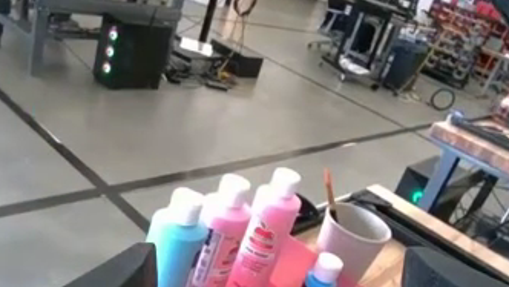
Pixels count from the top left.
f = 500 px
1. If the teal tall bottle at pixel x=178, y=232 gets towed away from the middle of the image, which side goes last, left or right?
right
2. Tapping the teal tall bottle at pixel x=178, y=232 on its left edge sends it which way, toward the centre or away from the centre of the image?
toward the centre
